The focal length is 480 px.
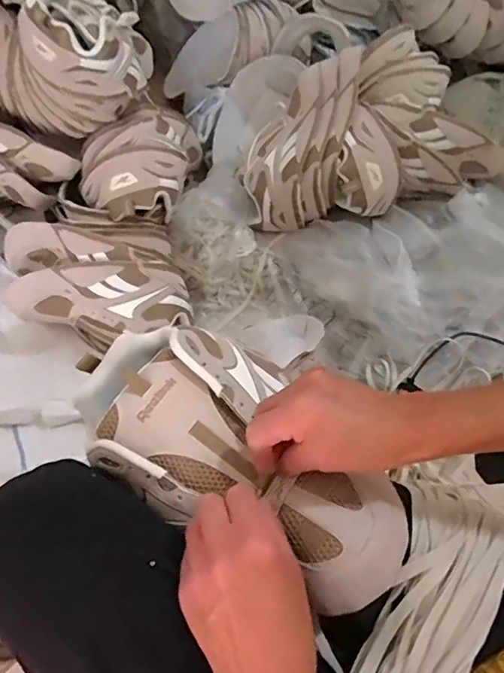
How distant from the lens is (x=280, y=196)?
0.771m

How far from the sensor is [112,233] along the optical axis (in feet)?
2.392

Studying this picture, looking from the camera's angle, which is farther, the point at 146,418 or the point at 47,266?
the point at 47,266

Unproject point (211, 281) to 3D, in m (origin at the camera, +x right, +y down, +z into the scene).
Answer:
(-0.070, -0.093, 0.815)

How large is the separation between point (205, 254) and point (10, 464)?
0.429 metres

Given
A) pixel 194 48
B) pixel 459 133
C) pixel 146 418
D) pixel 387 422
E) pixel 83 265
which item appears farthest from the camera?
pixel 194 48

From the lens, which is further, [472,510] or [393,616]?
[472,510]

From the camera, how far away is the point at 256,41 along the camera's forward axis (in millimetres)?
920

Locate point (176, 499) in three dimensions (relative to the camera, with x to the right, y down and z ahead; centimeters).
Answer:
(-5.1, 11.0, 32.3)

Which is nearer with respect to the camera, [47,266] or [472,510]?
[472,510]

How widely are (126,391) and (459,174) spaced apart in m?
0.696

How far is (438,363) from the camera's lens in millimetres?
727

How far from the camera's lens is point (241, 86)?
900 millimetres

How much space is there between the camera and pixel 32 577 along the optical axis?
0.267 metres

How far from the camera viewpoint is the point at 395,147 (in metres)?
0.735

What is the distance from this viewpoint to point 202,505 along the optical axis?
28.7 centimetres

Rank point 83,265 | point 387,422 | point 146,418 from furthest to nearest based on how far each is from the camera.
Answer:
point 83,265
point 146,418
point 387,422

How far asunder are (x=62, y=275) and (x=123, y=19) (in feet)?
1.205

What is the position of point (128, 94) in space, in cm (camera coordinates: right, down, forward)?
(-17.9, -35.0, 69.2)

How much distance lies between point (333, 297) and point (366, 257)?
0.088 m

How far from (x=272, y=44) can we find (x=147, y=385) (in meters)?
0.851

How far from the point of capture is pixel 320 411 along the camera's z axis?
0.288m

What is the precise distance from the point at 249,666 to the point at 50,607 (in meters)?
0.113
